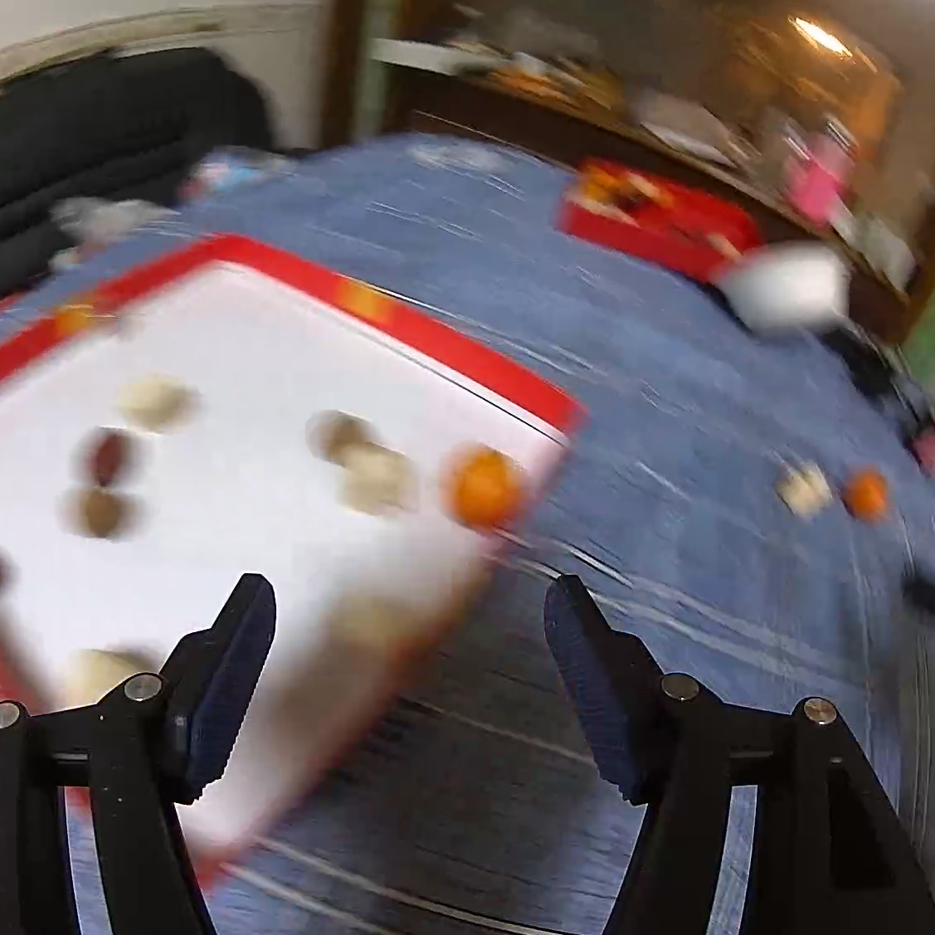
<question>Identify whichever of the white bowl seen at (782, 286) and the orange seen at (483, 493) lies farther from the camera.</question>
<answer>The white bowl.</answer>
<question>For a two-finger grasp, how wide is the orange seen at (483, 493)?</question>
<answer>3.0 centimetres.</answer>
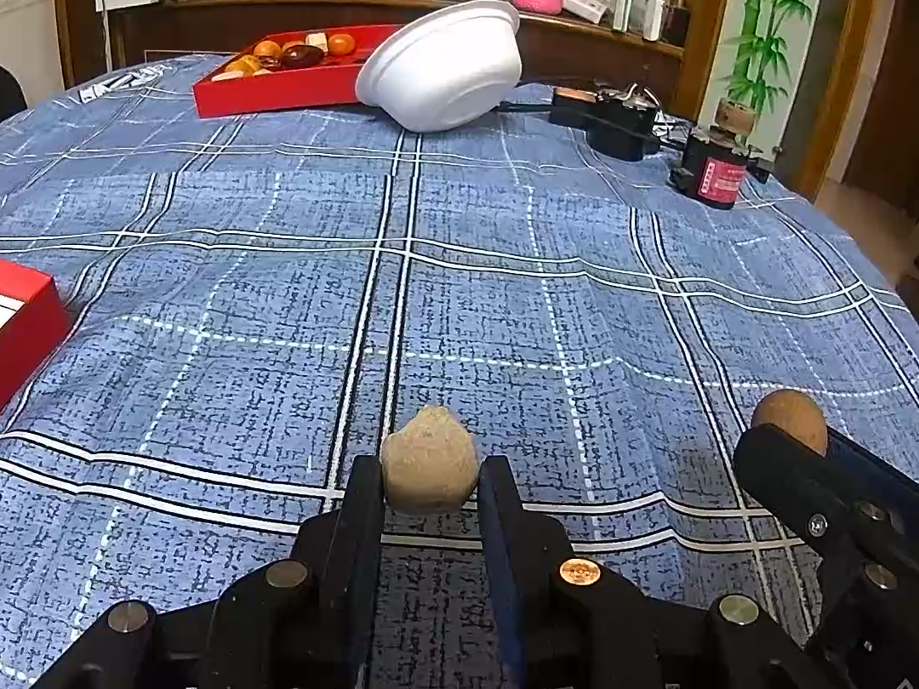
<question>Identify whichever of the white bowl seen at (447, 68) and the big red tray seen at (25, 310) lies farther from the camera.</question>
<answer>The white bowl.</answer>
